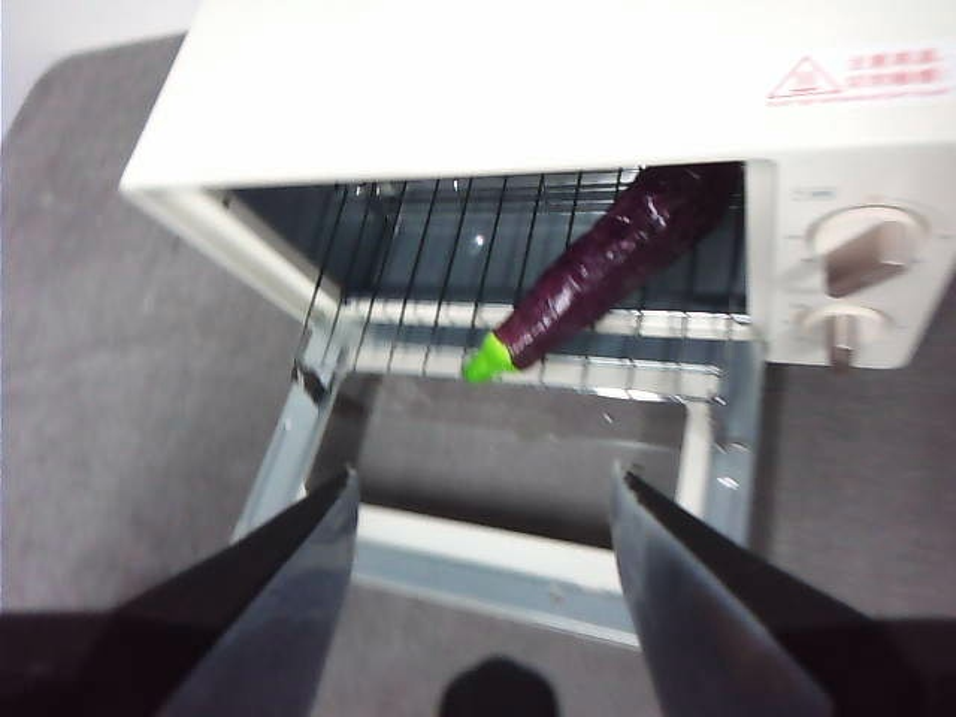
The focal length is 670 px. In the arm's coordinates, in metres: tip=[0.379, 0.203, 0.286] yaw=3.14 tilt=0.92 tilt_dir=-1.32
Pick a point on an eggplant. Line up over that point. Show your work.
Eggplant: at (610, 269)
Where the gripper would land: (644, 643)
Gap right in the image: about 0.013 m (as if seen from straight overhead; perspective puts the point's pixel left of the landing spot)
Gap up in the image: about 0.153 m
Image right, in the arm's axes = (cos(yaw), sin(yaw)) = (cos(3.14), sin(3.14)) = (-1.000, 0.002)
Image up, in the arm's axes = (-sin(yaw), cos(yaw)) = (-0.002, -1.000)
Move = gap right * image right + gap up * image up = 0.013 * (-1.000, 0.002) + 0.153 * (-0.002, -1.000) = (-0.013, -0.153) m
New position = tip + move = (0.379, 0.203) + (-0.013, -0.153) = (0.366, 0.050) m
Length of the move = sqrt((-0.013)^2 + (-0.153)^2) = 0.154 m
Lined up before moving (within 0.02 m)? 0.154 >= 0.02, so no
